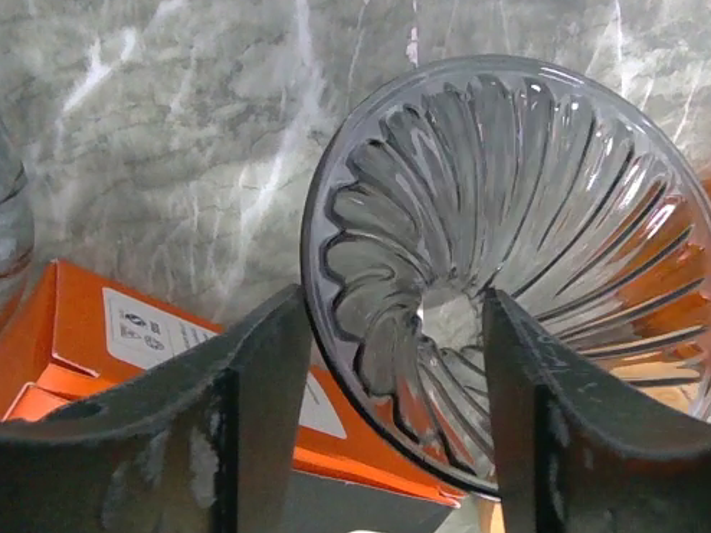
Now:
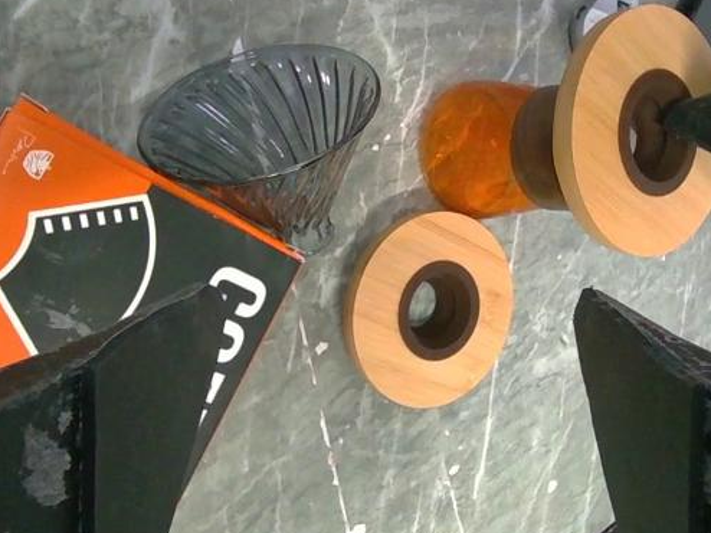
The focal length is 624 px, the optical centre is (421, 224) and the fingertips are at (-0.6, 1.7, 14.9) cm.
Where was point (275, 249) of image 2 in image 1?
[421, 498]
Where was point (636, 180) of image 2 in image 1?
out of view
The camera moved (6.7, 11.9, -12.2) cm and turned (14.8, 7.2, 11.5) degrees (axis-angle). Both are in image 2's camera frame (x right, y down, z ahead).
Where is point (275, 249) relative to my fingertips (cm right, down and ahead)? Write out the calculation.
Match in image 1: (421, 498)
Lens distortion: small
Corrected for the turn = (421, 498) rotated by (-14.8, -7.2, -11.5) degrees = (418, 722)
Disparity in y = 722 - 249 = 473 px
Pixels from centre = 722 - 224 = 498 px
Depth = (focal length * move down - pixels from centre * move ahead) / disparity = (624 * 11.9 - 498 * (-12.2)) / 473 = (7425.6 - (-6075.6)) / 473 = 13501.2 / 473 = 28.5 cm
Right of the camera = (x - centre x) * depth / focal length = (275 - 421) * 28.5 / 624 = -6.7 cm
Down from the camera = (y - centre y) * depth / focal length = (249 - 224) * 28.5 / 624 = 1.1 cm
From the fingertips = (right, down, depth) - fingertips = (-6.7, 1.1, 28.5) - (-0.6, 1.7, 14.9) = (-6.1, -0.6, 13.6) cm
If I closed now, would that point be between the fingertips? no
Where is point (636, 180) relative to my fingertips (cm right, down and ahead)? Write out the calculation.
Match in image 1: out of view, so can't triangulate
Depth by eye ~ 29.2 cm
Right of the camera = (x - centre x) * depth / focal length = (636 - 421) * 29.2 / 624 = 10.1 cm
Down from the camera = (y - centre y) * depth / focal length = (180 - 224) * 29.2 / 624 = -2.1 cm
From the fingertips = (right, down, depth) - fingertips = (10.1, -2.1, 29.2) - (-0.6, 1.7, 14.9) = (10.7, -3.8, 14.3) cm
If I closed now, would that point be between the fingertips? no
